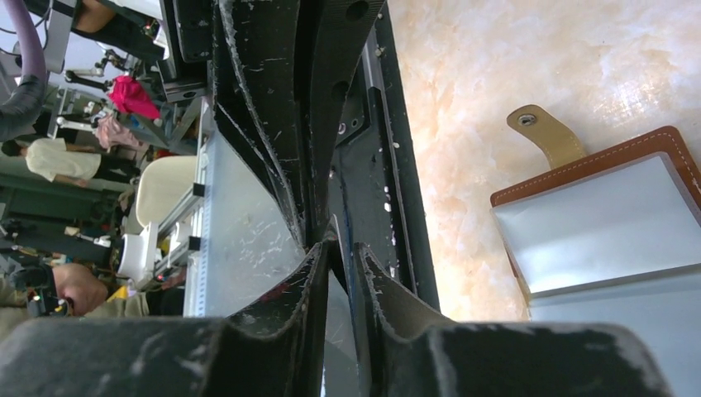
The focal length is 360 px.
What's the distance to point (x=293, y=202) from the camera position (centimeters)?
15.6 centimeters
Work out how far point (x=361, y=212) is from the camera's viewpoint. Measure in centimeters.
37.3 centimeters
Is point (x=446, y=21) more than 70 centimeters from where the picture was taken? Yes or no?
no
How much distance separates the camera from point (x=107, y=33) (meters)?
1.254 meters
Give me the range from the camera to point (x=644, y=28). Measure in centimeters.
21.1 centimeters
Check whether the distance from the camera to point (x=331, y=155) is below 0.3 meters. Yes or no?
yes
